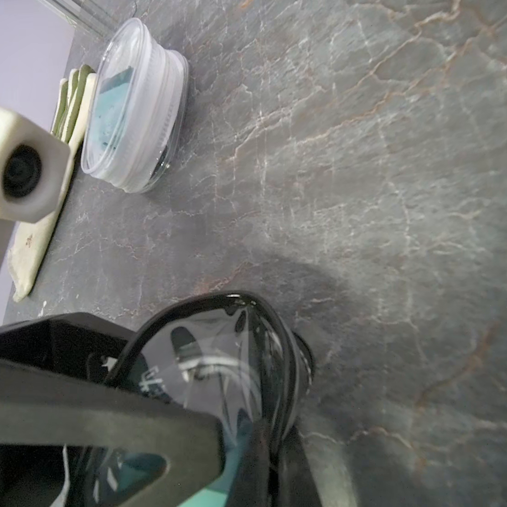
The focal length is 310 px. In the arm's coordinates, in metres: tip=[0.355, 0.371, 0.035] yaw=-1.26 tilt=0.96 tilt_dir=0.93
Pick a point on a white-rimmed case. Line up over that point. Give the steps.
White-rimmed case: pixel (137, 104)
Going straight down, the gripper lands at: (309, 428)
Error right in the picture ≈ -0.094 m
Error up in the picture ≈ 0.161 m
Picture right, in the arm's axes = (cos(yaw), sin(yaw)) = (cos(-1.26), sin(-1.26)) = (0.306, -0.952)
Picture up, in the arm's axes = (-sin(yaw), cos(yaw)) = (0.952, 0.306)
Move = error right * picture right + error up * picture up = -0.094 * (0.306, -0.952) + 0.161 * (0.952, 0.306) = (0.125, 0.139) m
New position = tip + move = (0.355, 0.371) + (0.125, 0.139) = (0.480, 0.510) m
Length of the move = sqrt(0.125^2 + 0.139^2) = 0.187 m
Already lined up (within 0.02 m)? 0.187 >= 0.02, so no
